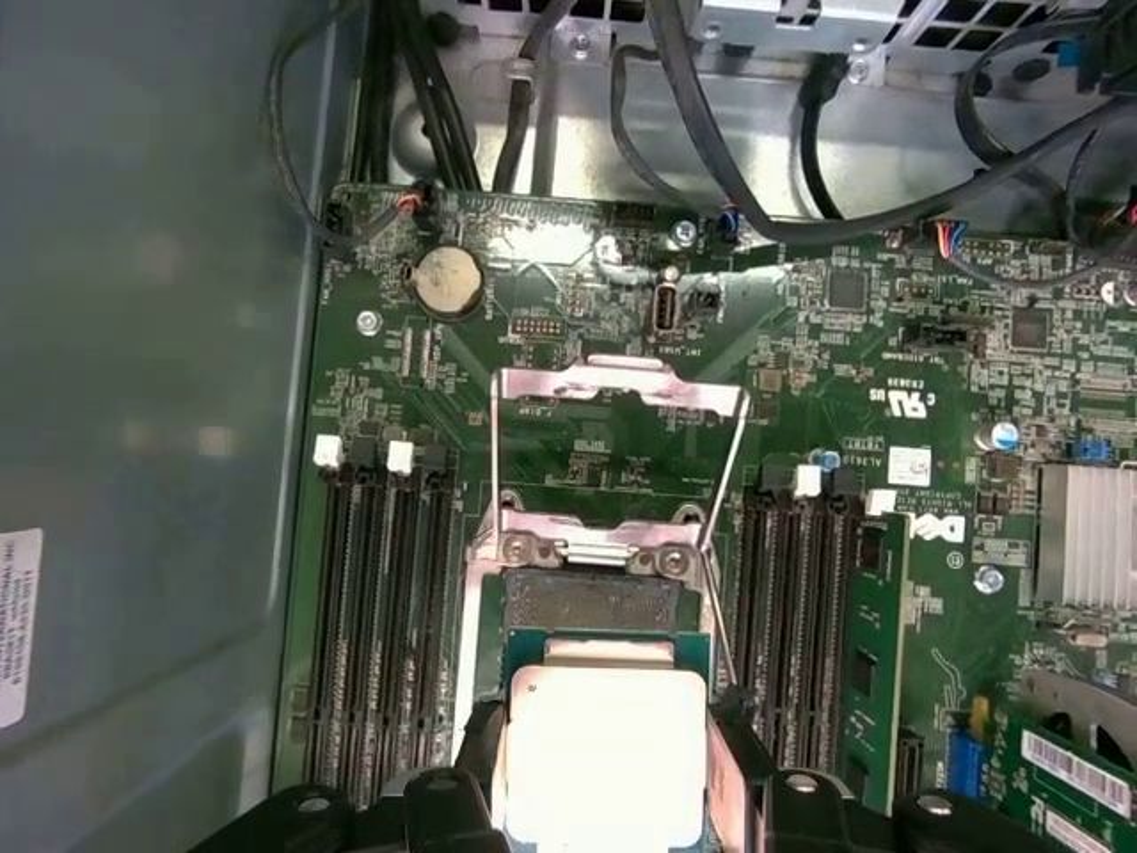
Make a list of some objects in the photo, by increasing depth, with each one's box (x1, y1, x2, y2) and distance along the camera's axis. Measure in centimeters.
1. black cable: [647, 0, 1137, 245], 17.1 cm
2. black cable: [266, 0, 400, 247], 18.0 cm
3. black memory slot: [410, 473, 453, 766], 20.6 cm
4. black memory slot: [304, 474, 354, 785], 20.7 cm
5. silver heatsink: [1036, 466, 1137, 611], 20.7 cm
6. metal CPU socket bracket: [453, 355, 751, 750], 20.7 cm
7. black cable: [954, 12, 1100, 215], 20.7 cm
8. black memory slot: [341, 474, 386, 805], 20.9 cm
9. black memory slot: [787, 499, 828, 768], 20.9 cm
10. black memory slot: [375, 471, 421, 784], 20.9 cm
11. black memory slot: [819, 498, 856, 768], 20.9 cm
12. black memory slot: [766, 494, 805, 764], 20.9 cm
13. black memory slot: [734, 489, 767, 691], 21.1 cm
14. green expansion card: [275, 192, 1137, 809], 21.5 cm
15. black cable: [798, 53, 847, 220], 22.7 cm
16. black cable: [391, 0, 481, 190], 23.0 cm
17. black cable: [492, 0, 577, 192], 23.4 cm
18. black cable: [348, 4, 391, 183], 23.4 cm
19. black cable: [361, 4, 398, 183], 23.4 cm

